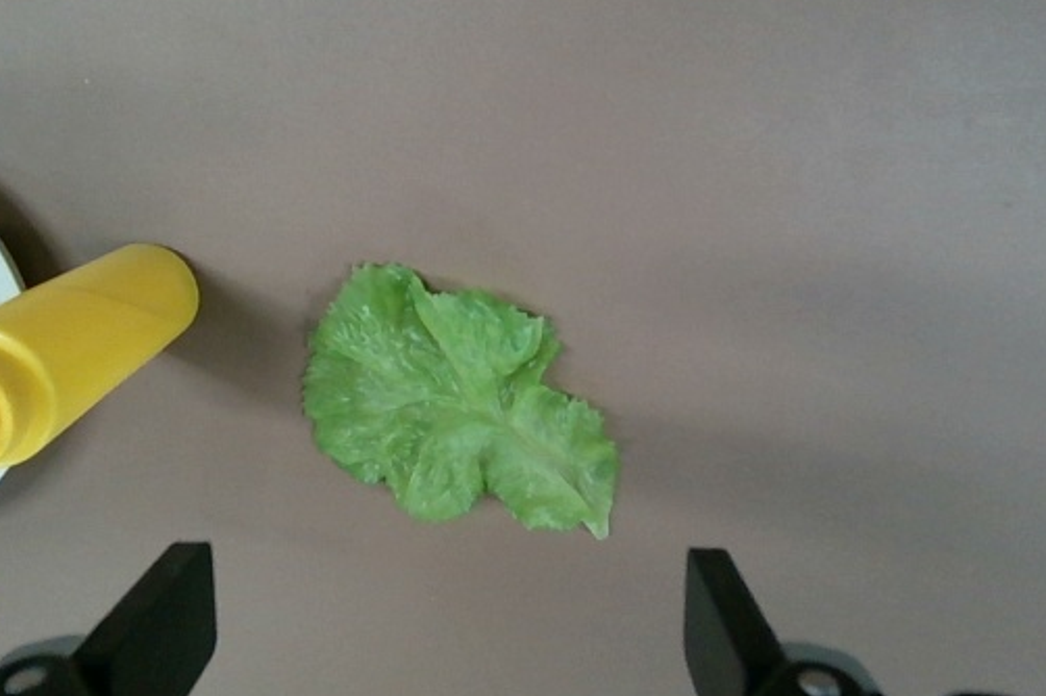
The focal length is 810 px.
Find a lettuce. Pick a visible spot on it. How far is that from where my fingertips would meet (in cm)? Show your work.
Where the fingertips would meet: pixel (456, 566), depth ≈ 16.4 cm
Lettuce: pixel (459, 421), depth ≈ 37.3 cm
Ahead = object depth - fingertip depth = 37.3 - 16.4 = 20.9 cm
Right of the fingertips ≈ -1.2 cm
Down from the fingertips ≈ 0.9 cm
Straight-line distance = sqrt(ahead^2 + right^2 + down^2) = sqrt(20.9^2 + (-1.2)^2 + 0.9^2) = 21.0 cm
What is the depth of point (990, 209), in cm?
35.9
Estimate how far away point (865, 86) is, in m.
0.35
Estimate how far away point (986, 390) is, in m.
0.38
